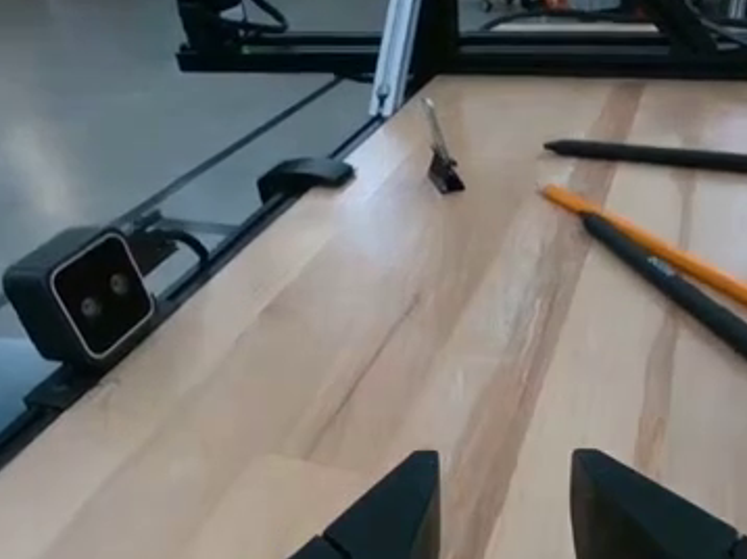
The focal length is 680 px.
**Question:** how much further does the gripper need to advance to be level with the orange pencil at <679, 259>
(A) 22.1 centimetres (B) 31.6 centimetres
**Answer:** (A) 22.1 centimetres

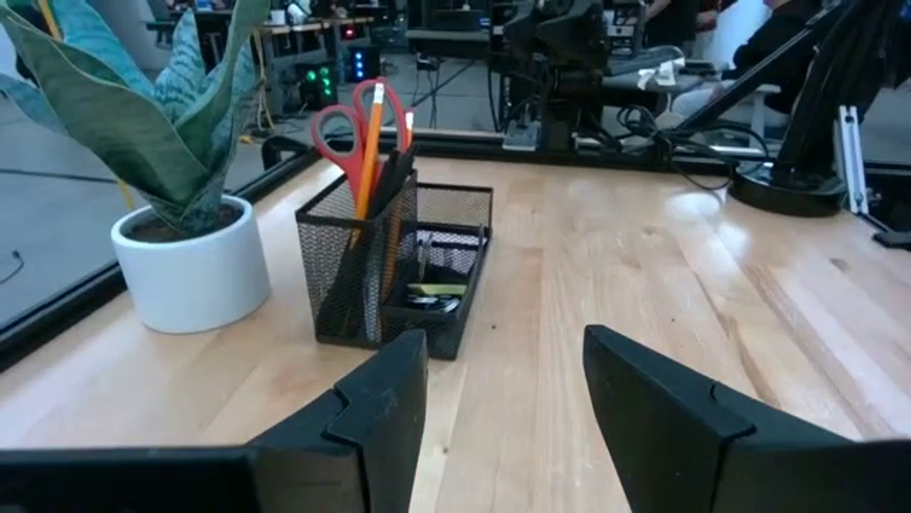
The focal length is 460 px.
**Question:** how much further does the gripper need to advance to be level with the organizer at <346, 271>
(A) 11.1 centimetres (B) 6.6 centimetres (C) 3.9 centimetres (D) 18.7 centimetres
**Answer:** (D) 18.7 centimetres

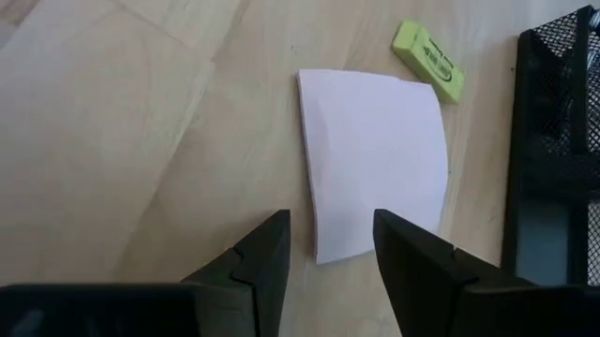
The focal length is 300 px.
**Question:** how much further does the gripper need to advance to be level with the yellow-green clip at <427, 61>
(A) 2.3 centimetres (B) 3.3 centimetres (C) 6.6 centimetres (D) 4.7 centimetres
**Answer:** (C) 6.6 centimetres

